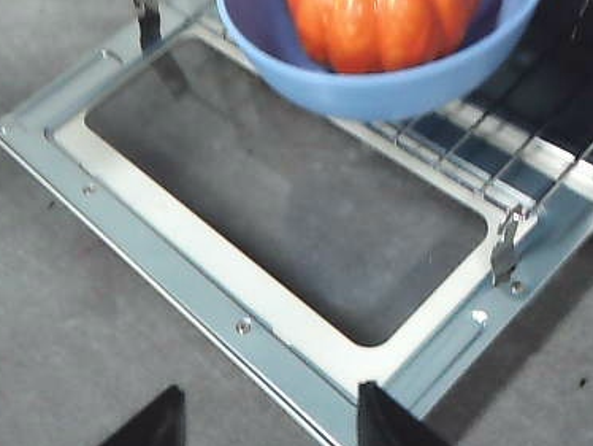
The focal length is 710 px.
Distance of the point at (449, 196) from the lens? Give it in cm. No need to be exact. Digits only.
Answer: 39
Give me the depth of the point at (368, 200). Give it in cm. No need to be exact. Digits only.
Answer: 39
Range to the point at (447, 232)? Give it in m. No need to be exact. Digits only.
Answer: 0.38
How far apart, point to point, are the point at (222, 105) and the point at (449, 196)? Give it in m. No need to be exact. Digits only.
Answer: 0.15
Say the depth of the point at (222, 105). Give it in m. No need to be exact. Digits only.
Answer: 0.45
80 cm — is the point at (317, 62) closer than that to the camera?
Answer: Yes
